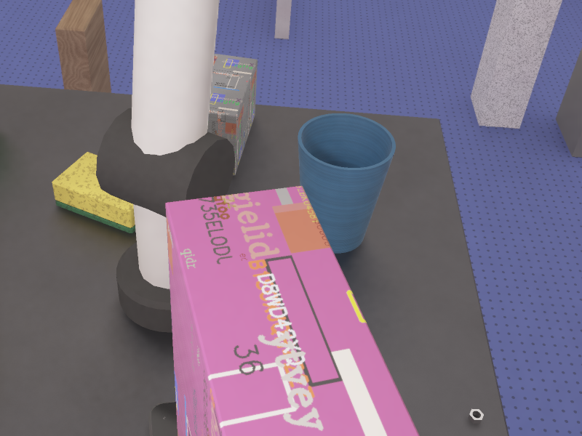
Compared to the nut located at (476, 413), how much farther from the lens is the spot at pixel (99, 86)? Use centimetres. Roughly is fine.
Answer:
122 centimeters
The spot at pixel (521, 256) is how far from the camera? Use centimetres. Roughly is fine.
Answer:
177 centimeters
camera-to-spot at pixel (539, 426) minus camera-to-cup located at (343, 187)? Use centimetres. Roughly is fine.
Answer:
79 centimeters
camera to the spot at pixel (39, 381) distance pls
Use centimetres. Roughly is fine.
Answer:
55 centimeters
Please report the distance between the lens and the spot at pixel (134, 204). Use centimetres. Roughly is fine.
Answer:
54 centimeters
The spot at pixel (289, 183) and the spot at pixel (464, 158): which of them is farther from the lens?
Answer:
The spot at pixel (464, 158)
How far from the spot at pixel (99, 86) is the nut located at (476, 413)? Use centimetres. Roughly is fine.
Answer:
144 centimeters
